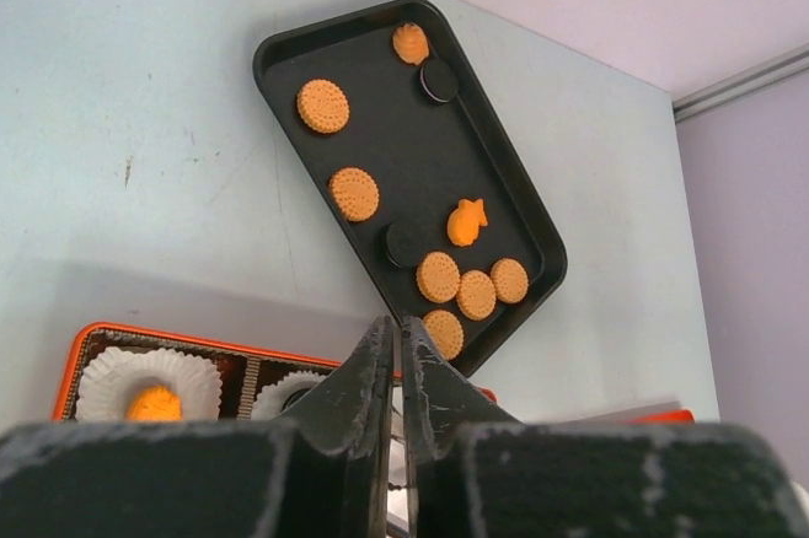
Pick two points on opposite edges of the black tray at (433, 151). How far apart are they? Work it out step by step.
Real span ≈ 34.1 cm
Opposite edges: (332, 20), (514, 329)
Span in pixels = √((514 - 332)² + (329 - 20)²) = 359 px
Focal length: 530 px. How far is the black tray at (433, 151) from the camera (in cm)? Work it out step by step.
Distance = focal length · real span / span in pixels = 530 · 34.1 / 359 = 50.3 cm
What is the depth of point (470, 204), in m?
0.534
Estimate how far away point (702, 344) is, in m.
0.770
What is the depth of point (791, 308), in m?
0.743
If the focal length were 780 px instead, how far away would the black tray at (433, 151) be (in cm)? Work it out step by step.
Distance = focal length · real span / span in pixels = 780 · 34.1 / 359 = 74.1 cm
